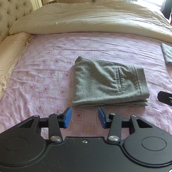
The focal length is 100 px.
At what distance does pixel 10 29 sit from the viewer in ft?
2.17

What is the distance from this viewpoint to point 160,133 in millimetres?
55

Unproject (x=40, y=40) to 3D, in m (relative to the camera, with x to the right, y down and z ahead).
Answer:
(-0.376, -0.376, 0.686)

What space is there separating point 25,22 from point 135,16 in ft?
3.64

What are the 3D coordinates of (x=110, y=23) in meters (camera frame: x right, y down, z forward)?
(0.186, -0.477, 0.626)

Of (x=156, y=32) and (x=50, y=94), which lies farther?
(x=156, y=32)

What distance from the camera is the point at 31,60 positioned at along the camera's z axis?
0.55m

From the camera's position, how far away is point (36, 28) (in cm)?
66.2

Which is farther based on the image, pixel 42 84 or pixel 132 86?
pixel 42 84

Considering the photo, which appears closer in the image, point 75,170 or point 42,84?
point 75,170

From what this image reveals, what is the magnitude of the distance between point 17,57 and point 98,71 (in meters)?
0.61

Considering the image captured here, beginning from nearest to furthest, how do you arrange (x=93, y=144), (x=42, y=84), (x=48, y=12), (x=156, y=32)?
(x=93, y=144) < (x=42, y=84) < (x=156, y=32) < (x=48, y=12)

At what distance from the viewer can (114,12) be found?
30.79 inches

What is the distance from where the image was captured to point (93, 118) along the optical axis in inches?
13.40

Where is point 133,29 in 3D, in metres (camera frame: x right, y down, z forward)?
(0.364, -0.434, 0.608)

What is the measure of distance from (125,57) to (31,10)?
143.3 centimetres

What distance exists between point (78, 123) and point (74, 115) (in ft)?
0.11

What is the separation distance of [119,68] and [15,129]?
40.3 cm

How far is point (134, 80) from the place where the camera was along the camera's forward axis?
1.155 ft

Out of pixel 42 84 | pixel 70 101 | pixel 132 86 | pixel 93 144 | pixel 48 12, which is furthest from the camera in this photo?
pixel 48 12

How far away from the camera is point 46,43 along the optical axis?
25.25 inches

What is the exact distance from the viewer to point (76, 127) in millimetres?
326

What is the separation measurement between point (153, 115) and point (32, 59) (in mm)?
722
